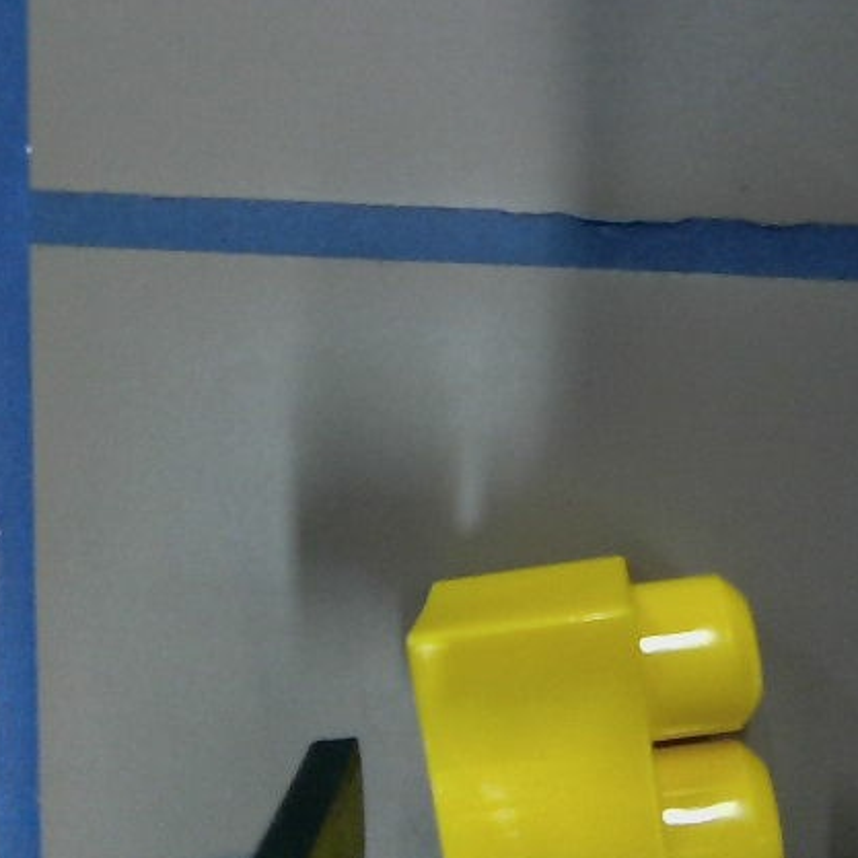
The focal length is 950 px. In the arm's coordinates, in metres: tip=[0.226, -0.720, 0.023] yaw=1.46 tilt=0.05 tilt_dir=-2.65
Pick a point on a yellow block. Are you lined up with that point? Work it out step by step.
Yellow block: at (554, 673)
Going straight down, the gripper lands at: (626, 757)
Error right in the image ≈ -0.011 m
Error up in the image ≈ 0.016 m
Image right, in the arm's axes = (cos(yaw), sin(yaw)) = (cos(1.46), sin(1.46)) = (0.111, 0.994)
Image up, in the arm's axes = (-sin(yaw), cos(yaw)) = (-0.994, 0.111)
Move = error right × image right + error up × image up = -0.011 × (0.111, 0.994) + 0.016 × (-0.994, 0.111) = (-0.017, -0.009) m
Goal = tip + move = (0.226, -0.720) + (-0.017, -0.009) = (0.209, -0.729) m
Distance to move = √((-0.017)² + (-0.009)²) = 0.019 m
Lined up (within 0.02 m)? 0.019 < 0.02, so yes
